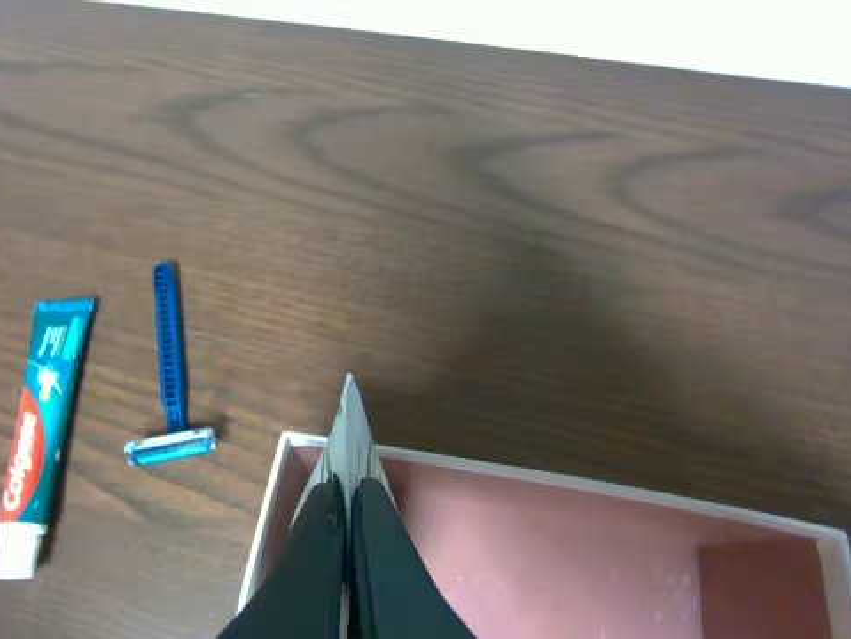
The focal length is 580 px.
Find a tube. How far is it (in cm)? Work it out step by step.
Position in the image: (61, 322)
Endpoints: (7, 579), (66, 300)
Size in pixels = √((66 − 7)² + (579 − 300)²) = 285 px
Actual size ≈ 14.5 cm
Distance = focal length × actual size ÷ size in pixels = 580 × 14.5 ÷ 285 = 29.5 cm
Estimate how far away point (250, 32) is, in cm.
41.9
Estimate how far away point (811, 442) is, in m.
0.286
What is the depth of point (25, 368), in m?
0.321
